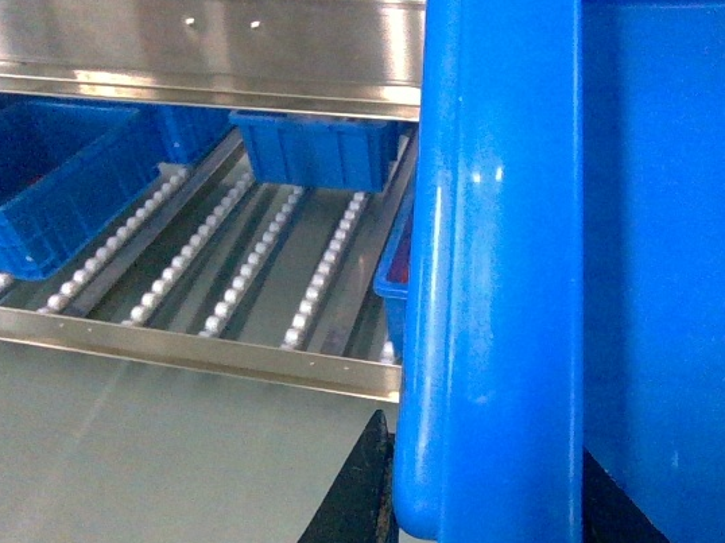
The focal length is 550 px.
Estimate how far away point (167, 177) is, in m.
1.289
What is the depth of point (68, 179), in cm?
102.1
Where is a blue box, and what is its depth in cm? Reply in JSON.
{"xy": [311, 152], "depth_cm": 117.7}
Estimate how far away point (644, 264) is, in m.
0.218
